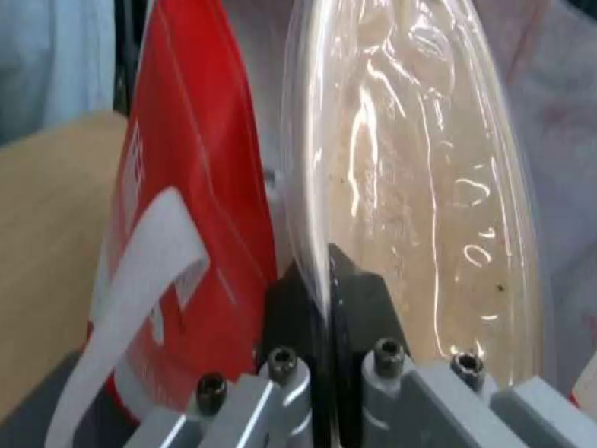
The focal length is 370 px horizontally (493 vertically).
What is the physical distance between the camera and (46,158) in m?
0.443

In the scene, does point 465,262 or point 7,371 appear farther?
point 7,371

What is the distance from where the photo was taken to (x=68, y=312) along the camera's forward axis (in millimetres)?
318

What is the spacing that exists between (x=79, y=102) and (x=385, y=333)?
858 mm

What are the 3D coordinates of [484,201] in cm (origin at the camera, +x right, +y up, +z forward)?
(10.2, 0.9, 20.6)

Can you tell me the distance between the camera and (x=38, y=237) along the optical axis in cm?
36.2

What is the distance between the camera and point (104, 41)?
2.616 ft

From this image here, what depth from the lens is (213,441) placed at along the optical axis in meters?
0.074

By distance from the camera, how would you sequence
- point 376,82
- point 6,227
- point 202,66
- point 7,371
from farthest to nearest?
point 6,227
point 7,371
point 376,82
point 202,66

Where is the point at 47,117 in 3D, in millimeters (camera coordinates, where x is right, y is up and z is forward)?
(-507, 161, 736)

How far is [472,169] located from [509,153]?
0.021 meters

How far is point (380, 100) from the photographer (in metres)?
0.192

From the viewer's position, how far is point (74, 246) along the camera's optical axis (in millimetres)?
369

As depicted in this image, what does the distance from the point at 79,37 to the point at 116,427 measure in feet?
2.223

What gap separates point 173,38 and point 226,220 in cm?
5.7

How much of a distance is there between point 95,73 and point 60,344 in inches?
25.08

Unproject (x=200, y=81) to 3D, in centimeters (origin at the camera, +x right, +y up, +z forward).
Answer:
(-3.7, 4.0, 14.1)

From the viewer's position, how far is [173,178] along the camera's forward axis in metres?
0.148

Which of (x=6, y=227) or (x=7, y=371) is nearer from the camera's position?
(x=7, y=371)

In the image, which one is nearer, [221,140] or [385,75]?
[221,140]

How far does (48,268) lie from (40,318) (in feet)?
0.155

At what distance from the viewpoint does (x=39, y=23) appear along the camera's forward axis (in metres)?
0.661

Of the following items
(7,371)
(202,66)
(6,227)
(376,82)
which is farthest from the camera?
(6,227)
